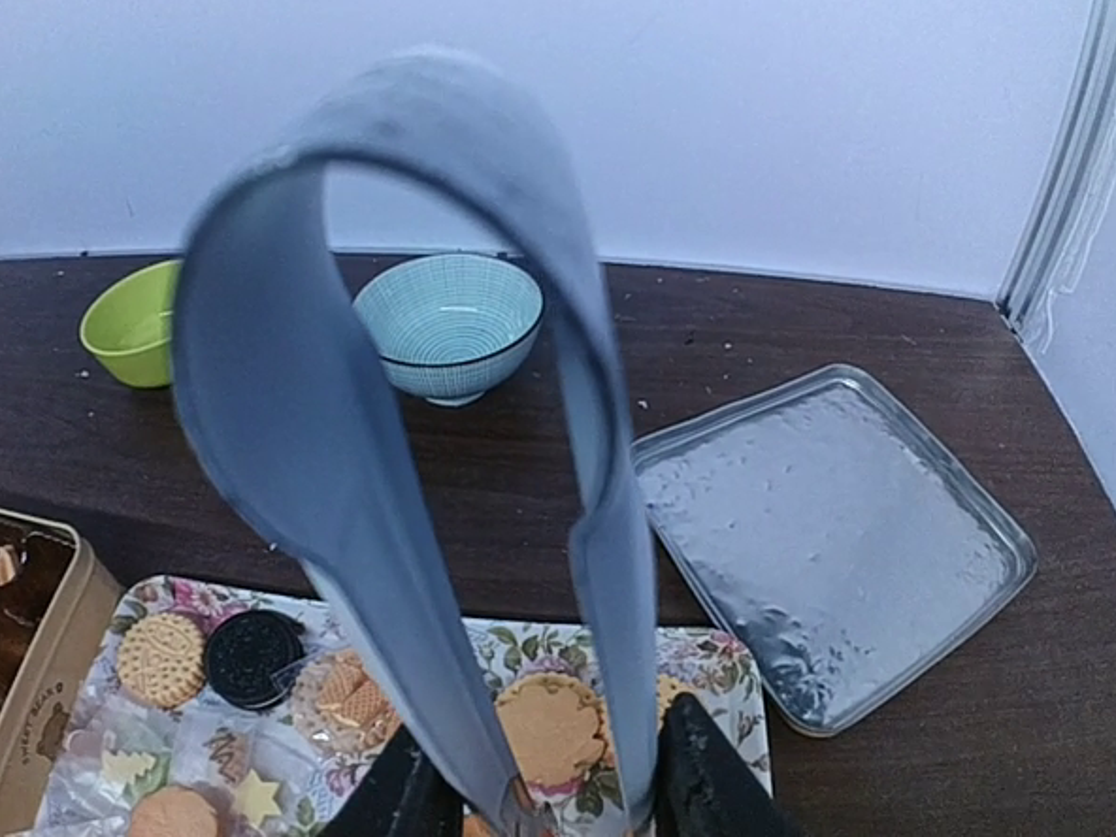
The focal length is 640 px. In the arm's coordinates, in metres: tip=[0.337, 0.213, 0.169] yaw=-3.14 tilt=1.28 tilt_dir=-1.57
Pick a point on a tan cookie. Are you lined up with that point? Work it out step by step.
Tan cookie: pixel (159, 658)
Going straight down, the gripper lands: below the image
Offset right in the image ≈ -0.183 m
Offset up in the image ≈ 0.063 m
Image right, in the arm's axes = (cos(yaw), sin(yaw)) = (cos(-3.14), sin(-3.14)) = (-1.000, -0.002)
Image up, in the arm's axes = (-sin(yaw), cos(yaw)) = (0.002, -1.000)
Move = offset right * image right + offset up * image up = -0.183 * (-1.000, -0.002) + 0.063 * (0.002, -1.000) = (0.183, -0.063) m
New position = tip + move = (0.337, 0.213) + (0.183, -0.063) = (0.520, 0.150) m
Distance to move = sqrt(0.183^2 + (-0.063)^2) = 0.194 m
Lined up (within 0.02 m)? 0.194 >= 0.02, so no
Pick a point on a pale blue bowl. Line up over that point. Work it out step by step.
Pale blue bowl: pixel (453, 317)
Going straight down, the gripper lands: below the image
Offset right in the image ≈ -0.066 m
Offset up in the image ≈ 0.299 m
Image right, in the arm's axes = (cos(yaw), sin(yaw)) = (cos(-3.14), sin(-3.14)) = (-1.000, -0.002)
Image up, in the arm's axes = (-sin(yaw), cos(yaw)) = (0.002, -1.000)
Move = offset right * image right + offset up * image up = -0.066 * (-1.000, -0.002) + 0.299 * (0.002, -1.000) = (0.067, -0.299) m
New position = tip + move = (0.337, 0.213) + (0.067, -0.299) = (0.404, -0.086) m
Distance to move = sqrt(0.067^2 + (-0.299)^2) = 0.306 m
Lined up before the move (within 0.02 m)? 0.306 >= 0.02, so no
